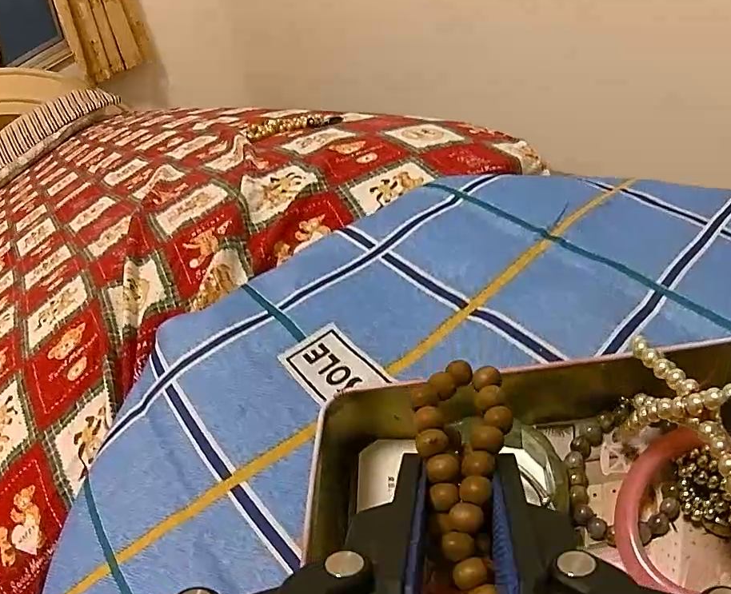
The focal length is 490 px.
Query: Need to know the nearer one: the spot at (206,262) or the spot at (427,464).
A) the spot at (427,464)
B) the spot at (206,262)
Result: A
Query: In this picture, how far from the camera is the spot at (488,181)?
A) 585 millimetres
B) 212 millimetres
C) 352 millimetres
Result: C
Query: So how far is the spot at (488,181) from the spot at (615,121)?
A) 245 millimetres
B) 1033 millimetres
C) 2120 millimetres
D) 503 millimetres
Result: B
Query: Which sits closer to the camera, the spot at (84,324) or the spot at (361,448), in this frame?
A) the spot at (361,448)
B) the spot at (84,324)
Result: A
Query: How far is the spot at (130,512) from where the picture was taken?
A) 49 millimetres
B) 23 millimetres
C) 216 millimetres
D) 102 millimetres
Result: C
Query: Checking: how far is the spot at (206,262) from the spot at (361,448)?
A) 161 millimetres
B) 573 millimetres
C) 246 millimetres
D) 375 millimetres
Result: C
Query: Depth reading at the spot at (615,121)?
A) 1130 millimetres
B) 585 millimetres
Result: A
